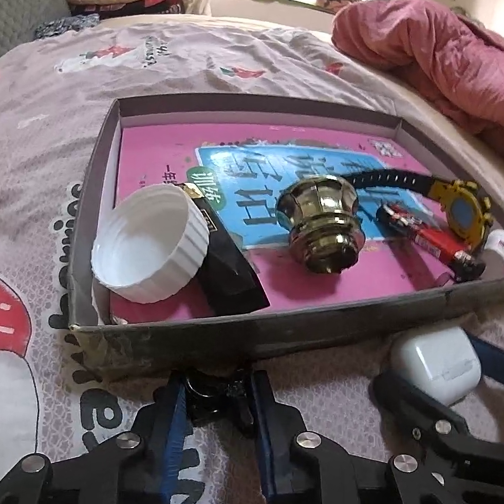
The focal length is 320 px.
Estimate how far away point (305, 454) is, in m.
0.07
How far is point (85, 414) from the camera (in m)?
0.10
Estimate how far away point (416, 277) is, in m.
0.16
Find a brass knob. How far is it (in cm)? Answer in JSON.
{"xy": [325, 234], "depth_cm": 13.1}
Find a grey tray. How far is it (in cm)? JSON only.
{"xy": [330, 326], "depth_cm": 11.7}
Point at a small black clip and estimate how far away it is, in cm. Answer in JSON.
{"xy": [215, 398], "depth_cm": 11.1}
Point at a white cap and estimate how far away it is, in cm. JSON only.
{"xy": [145, 254], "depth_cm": 11.7}
